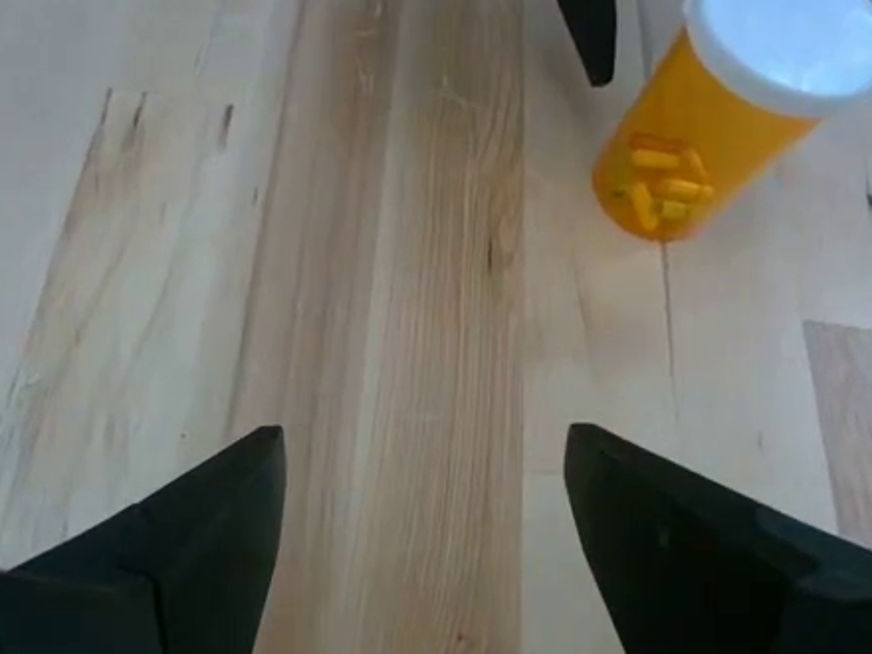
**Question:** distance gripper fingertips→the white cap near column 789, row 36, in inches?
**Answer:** 4.9

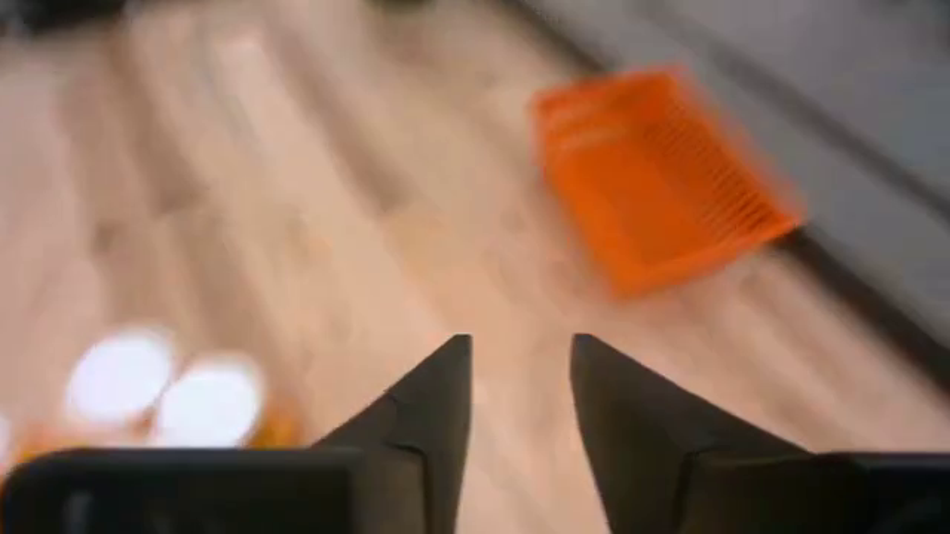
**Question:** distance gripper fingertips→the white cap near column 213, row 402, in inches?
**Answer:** 6.5

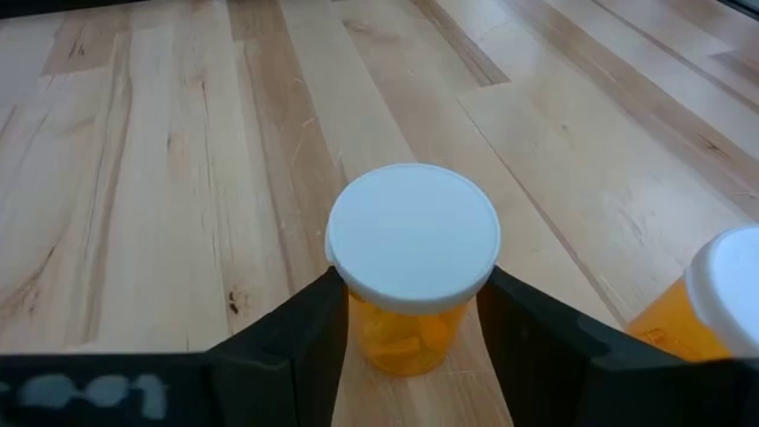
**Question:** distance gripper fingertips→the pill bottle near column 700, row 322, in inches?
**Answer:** 2.7

